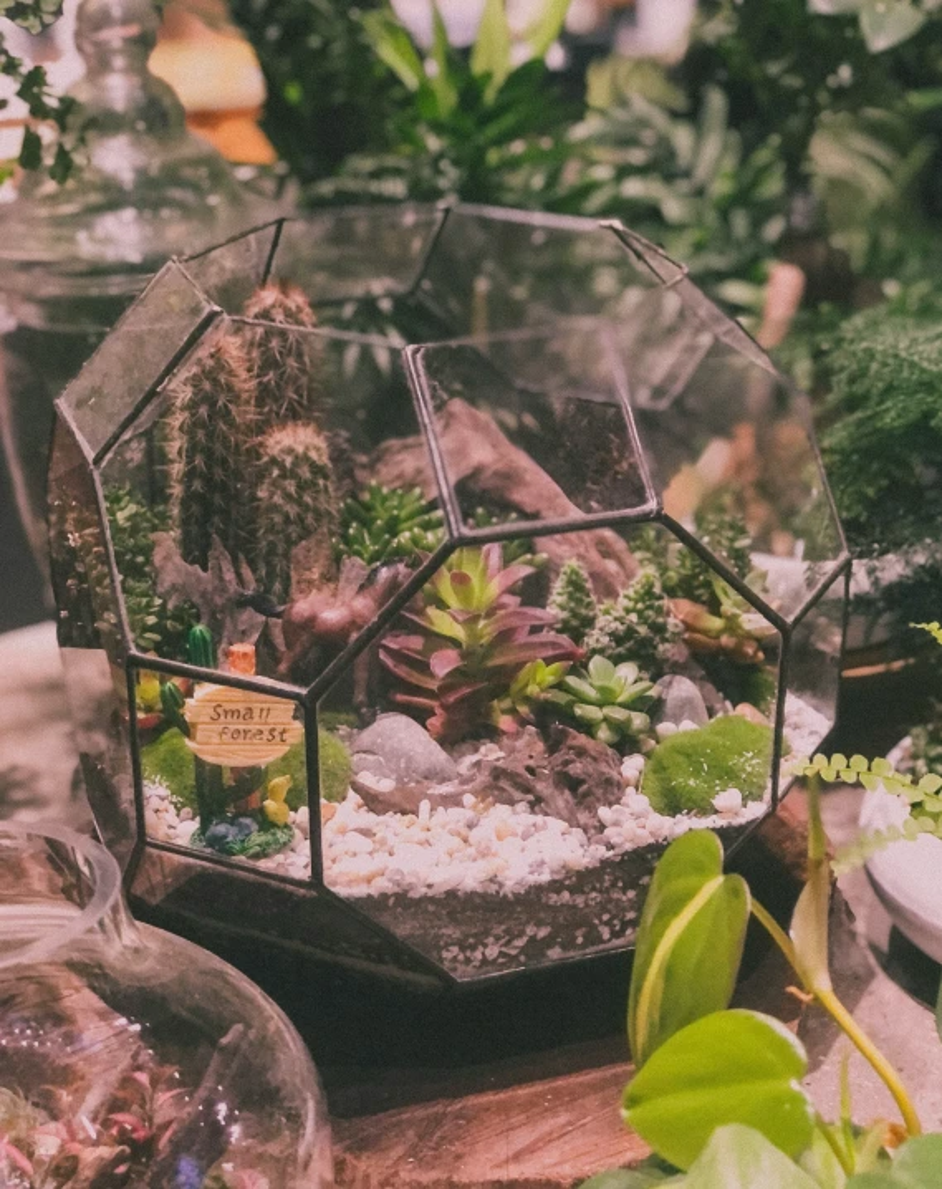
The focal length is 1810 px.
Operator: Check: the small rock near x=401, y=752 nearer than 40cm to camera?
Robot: no
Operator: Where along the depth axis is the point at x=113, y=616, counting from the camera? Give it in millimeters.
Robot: 547mm
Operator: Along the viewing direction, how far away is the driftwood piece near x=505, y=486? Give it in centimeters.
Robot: 67.6cm
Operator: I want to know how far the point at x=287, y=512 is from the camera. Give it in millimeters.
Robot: 581mm
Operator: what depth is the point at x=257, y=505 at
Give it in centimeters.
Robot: 57.5cm
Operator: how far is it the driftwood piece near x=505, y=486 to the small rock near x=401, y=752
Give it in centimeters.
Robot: 16.4cm
